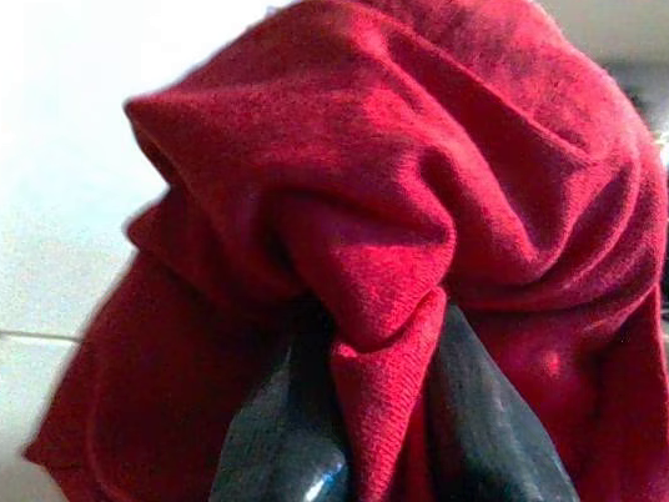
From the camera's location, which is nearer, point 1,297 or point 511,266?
point 511,266

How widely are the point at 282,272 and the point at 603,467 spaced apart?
0.08m

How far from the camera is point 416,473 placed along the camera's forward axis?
0.06 m

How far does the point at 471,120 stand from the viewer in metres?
0.08

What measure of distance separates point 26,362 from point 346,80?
31.3cm

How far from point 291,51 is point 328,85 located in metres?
0.01

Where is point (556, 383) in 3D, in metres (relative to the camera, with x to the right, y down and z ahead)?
(0.047, 0.028, 0.107)

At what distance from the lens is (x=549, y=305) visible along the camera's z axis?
0.10 meters

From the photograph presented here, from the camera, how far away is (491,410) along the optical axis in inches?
2.42

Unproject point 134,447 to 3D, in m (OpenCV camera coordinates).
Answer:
(-0.038, 0.037, 0.094)

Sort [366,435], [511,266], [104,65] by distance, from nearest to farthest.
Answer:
[366,435] < [511,266] < [104,65]

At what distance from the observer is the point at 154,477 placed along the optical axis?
91mm

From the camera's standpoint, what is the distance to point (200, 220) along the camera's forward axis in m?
0.08

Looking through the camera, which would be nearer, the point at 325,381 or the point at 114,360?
the point at 325,381

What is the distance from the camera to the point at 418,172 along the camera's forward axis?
69mm

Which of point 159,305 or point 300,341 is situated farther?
point 159,305

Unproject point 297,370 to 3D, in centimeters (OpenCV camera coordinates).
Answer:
(-0.5, 1.6, 6.7)

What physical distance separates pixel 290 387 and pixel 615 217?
2.52 inches

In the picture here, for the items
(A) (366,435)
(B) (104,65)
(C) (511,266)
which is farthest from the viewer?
(B) (104,65)

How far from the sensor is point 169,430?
93 mm

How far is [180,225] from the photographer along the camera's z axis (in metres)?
0.09

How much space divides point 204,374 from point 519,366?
6.3cm
